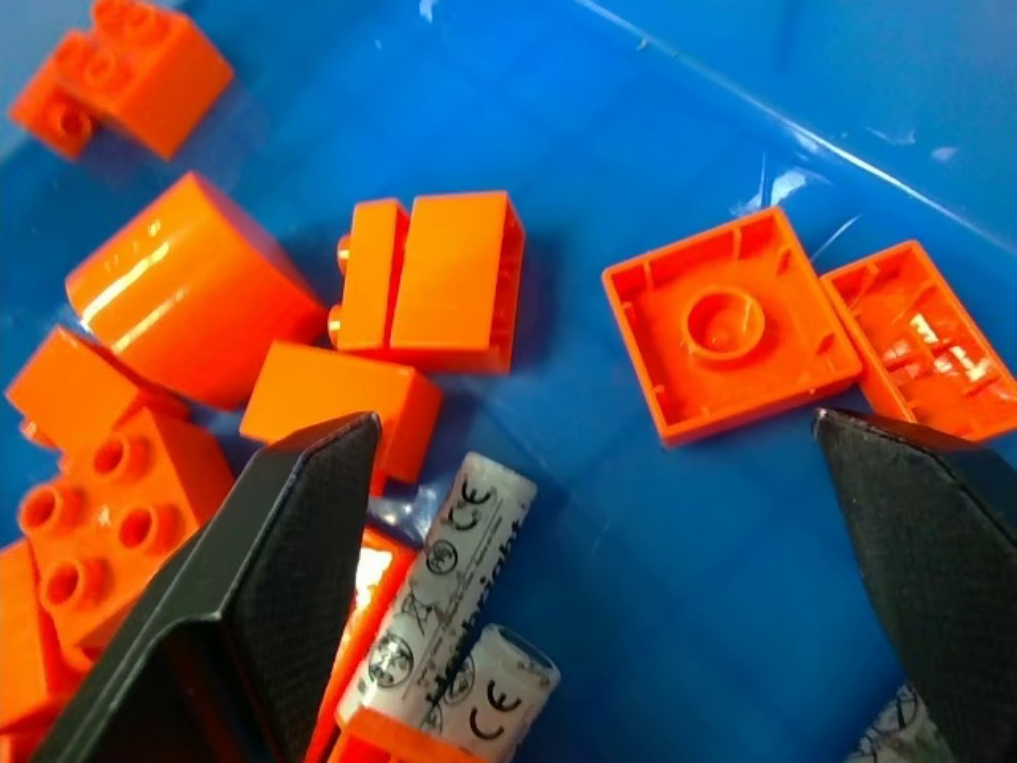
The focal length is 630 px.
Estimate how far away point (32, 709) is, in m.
0.105
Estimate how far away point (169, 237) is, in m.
0.111
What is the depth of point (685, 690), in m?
0.097
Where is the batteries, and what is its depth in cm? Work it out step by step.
Position in the image: (447, 611)
Opposite edges: (390, 718), (500, 462)
Size in pixels = √((500 − 390)² + (718 − 462)²) = 279 px
Real size ≈ 4.4 cm
Distance from the camera = focal length × real size / size in pixels = 630 × 4.4 / 279 = 9.9 cm
